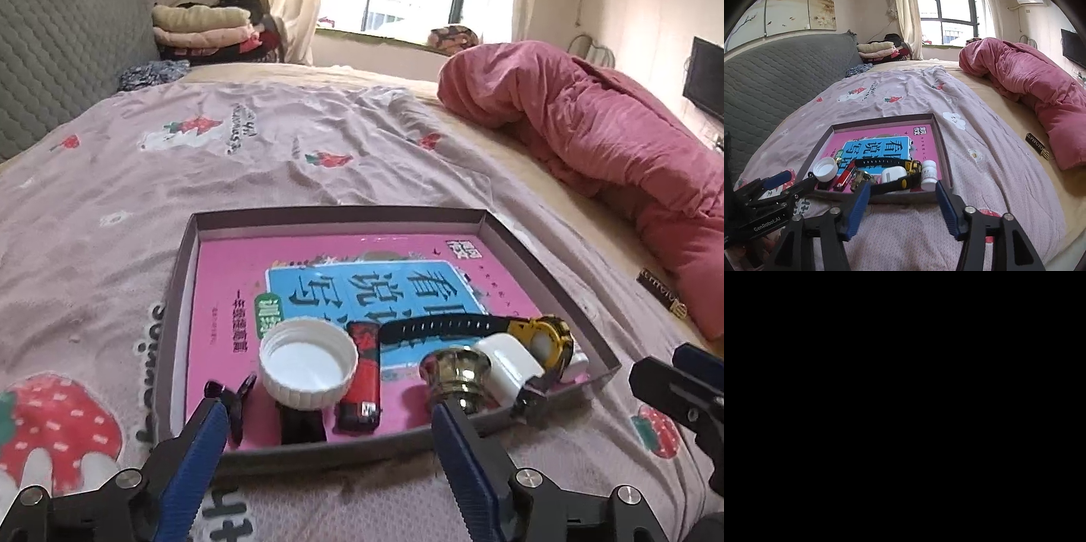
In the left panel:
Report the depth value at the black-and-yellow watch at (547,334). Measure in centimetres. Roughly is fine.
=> ~22 centimetres.
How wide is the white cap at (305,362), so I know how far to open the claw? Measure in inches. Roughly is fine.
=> ~2 inches.
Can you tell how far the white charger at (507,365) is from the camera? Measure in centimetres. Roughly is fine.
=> ~21 centimetres.
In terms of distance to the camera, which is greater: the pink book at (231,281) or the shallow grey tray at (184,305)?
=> The pink book.
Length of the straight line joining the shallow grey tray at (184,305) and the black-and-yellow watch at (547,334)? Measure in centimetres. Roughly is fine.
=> ~25 centimetres.
